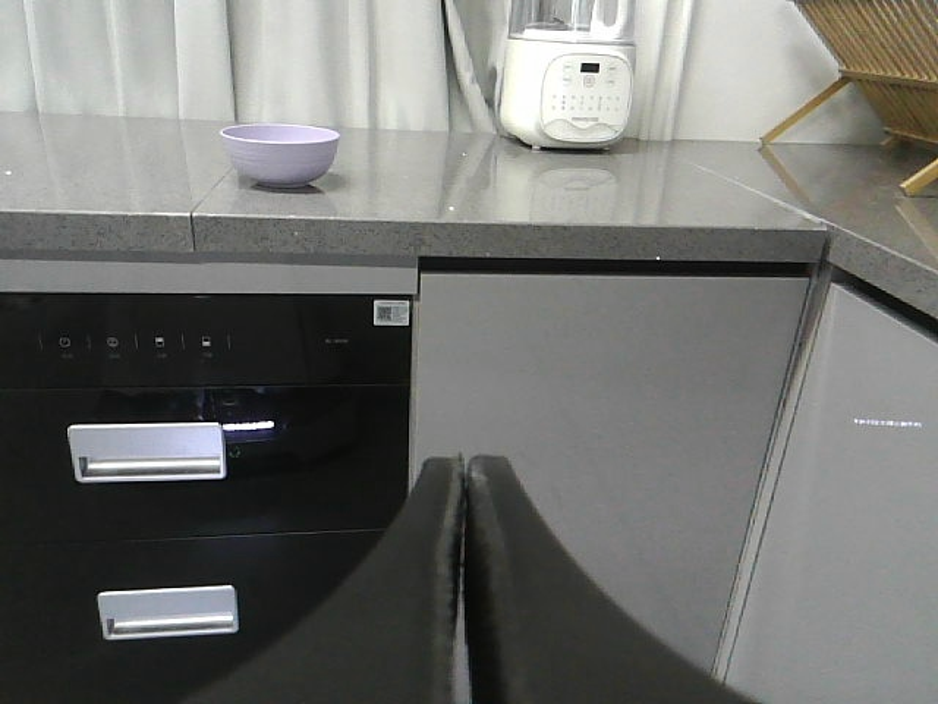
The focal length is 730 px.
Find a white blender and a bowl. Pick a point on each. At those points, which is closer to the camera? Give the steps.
White blender: pixel (567, 79), depth: about 110.9 cm
Bowl: pixel (279, 154), depth: about 80.8 cm
Depths: 80.8 < 110.9
Closer: bowl
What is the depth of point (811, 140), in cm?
138.1
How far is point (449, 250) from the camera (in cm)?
76.9
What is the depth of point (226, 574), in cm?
91.7
